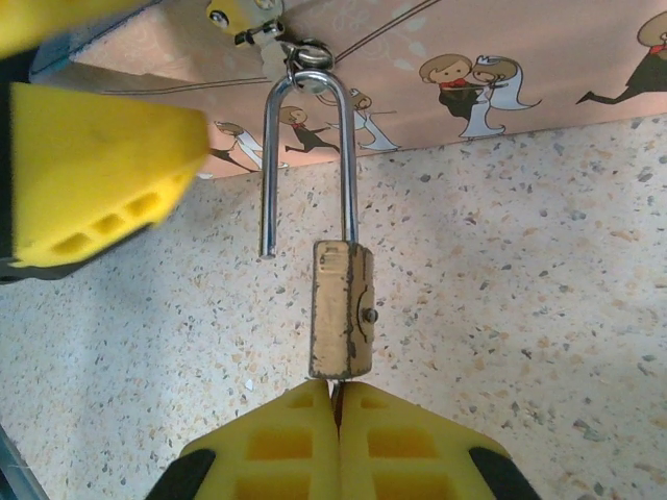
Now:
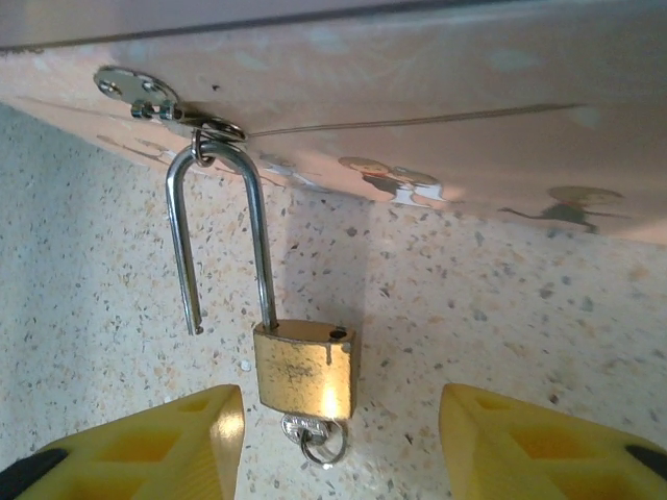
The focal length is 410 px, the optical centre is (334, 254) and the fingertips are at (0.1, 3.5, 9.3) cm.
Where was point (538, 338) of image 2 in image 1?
[649, 218]
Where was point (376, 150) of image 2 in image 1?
[462, 33]
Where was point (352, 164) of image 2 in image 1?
[433, 72]
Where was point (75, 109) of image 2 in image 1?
[169, 85]
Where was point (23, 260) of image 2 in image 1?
[93, 291]
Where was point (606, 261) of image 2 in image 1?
out of view
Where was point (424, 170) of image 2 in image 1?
[507, 51]
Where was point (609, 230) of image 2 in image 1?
out of view
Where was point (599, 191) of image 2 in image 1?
out of view
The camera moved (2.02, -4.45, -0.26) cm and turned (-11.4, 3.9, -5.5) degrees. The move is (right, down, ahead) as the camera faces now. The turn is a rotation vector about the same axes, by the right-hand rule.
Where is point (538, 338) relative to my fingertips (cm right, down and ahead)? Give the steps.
Match in image 1: (649, 218)
Lens distortion: small
Without the rotation = (649, 218) rotated by (11.4, -3.9, 5.5) degrees = (621, 166)
Shift in y = 166 - 338 = -172 px
Pixels from centre = 166 - 254 = -88 px
Depth = (focal length × move down - pixels from centre × move ahead) / shift = (410 × (-4.45) - (-88) × (-0.26)) / (-172) = (-1824.5 - 22.88) / (-172) = -1847.38 / (-172) = 10.7 cm
Right of the camera = (x - centre x) × depth / focal length = (538 - 334) × 10.7 / 410 = 5.3 cm
Down from the camera = (y - centre y) × depth / focal length = (338 - 254) × 10.7 / 410 = 2.2 cm
From the fingertips = (right, down, depth) - fingertips = (5.3, 2.2, 10.7) - (0.1, 3.5, 9.3) = (5.2, -1.3, 1.4) cm
Would the fingertips close on that exact spot? no
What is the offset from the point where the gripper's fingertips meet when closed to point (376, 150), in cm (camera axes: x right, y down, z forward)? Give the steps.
Match in image 1: (462, 33)
Lens distortion: small
Without the rotation = (462, 33) rotated by (11.4, -3.9, 5.5) degrees = (474, -65)
Shift in y = -65 - 150 = -215 px
Pixels from centre = -65 - 254 = -319 px
Depth = (focal length × move down - pixels from centre × move ahead) / shift = (410 × (-4.45) - (-319) × (-0.26)) / (-215) = (-1824.5 - 82.94) / (-215) = -1907.44 / (-215) = 8.9 cm
Right of the camera = (x - centre x) × depth / focal length = (376 - 334) × 8.9 / 410 = 0.9 cm
Down from the camera = (y - centre y) × depth / focal length = (150 - 254) × 8.9 / 410 = -2.3 cm
From the fingertips = (right, down, depth) - fingertips = (0.9, -2.3, 8.9) - (0.1, 3.5, 9.3) = (0.8, -5.8, -0.4) cm
Would the fingertips close on that exact spot? no
